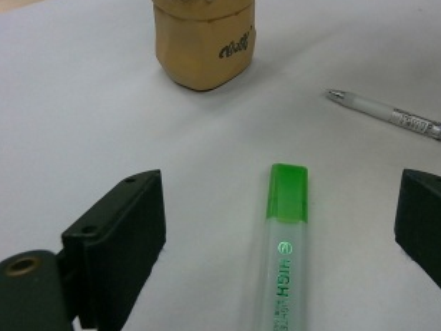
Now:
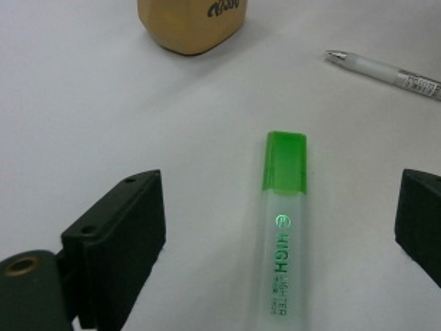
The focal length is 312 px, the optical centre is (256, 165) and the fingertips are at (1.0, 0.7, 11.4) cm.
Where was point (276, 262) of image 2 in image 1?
[278, 286]
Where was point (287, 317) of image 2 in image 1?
out of view
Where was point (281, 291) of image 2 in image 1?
[282, 314]
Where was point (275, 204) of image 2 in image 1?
[278, 231]
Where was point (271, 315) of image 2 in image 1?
out of view
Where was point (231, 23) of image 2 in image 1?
[239, 63]
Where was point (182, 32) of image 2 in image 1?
[195, 70]
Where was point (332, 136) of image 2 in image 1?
[332, 169]
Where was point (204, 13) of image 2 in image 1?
[215, 55]
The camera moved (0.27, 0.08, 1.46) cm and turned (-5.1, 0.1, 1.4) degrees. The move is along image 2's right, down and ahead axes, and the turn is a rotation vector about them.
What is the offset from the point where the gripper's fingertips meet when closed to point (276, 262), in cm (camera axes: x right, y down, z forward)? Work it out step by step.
Match in image 1: (278, 286)
Lens distortion: small
With the camera's turn undone = (278, 286) rotated by (5.1, -0.1, -1.4) degrees = (279, 254)
Parallax in y = 254 - 262 = -8 px, too small to triangulate
Depth by eye: about 14.5 cm
Right of the camera = (x - centre x) * depth / focal length = (276 - 256) * 14.5 / 312 = 0.9 cm
Down from the camera = (y - centre y) * depth / focal length = (262 - 165) * 14.5 / 312 = 4.5 cm
From the fingertips = (right, down, depth) - fingertips = (0.9, 4.5, 14.5) - (1.0, 0.7, 11.4) = (-0.1, 3.8, 3.1) cm
Between the fingers? no
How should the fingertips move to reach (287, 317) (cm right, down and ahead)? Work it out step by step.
Match in image 1: out of view, so can't triangulate
Depth by eye: about 13.2 cm
Right of the camera = (x - centre x) * depth / focal length = (287 - 256) * 13.2 / 312 = 1.3 cm
Down from the camera = (y - centre y) * depth / focal length = (317 - 165) * 13.2 / 312 = 6.4 cm
From the fingertips = (right, down, depth) - fingertips = (1.3, 6.4, 13.2) - (1.0, 0.7, 11.4) = (0.3, 5.7, 1.8) cm
Between the fingers? no
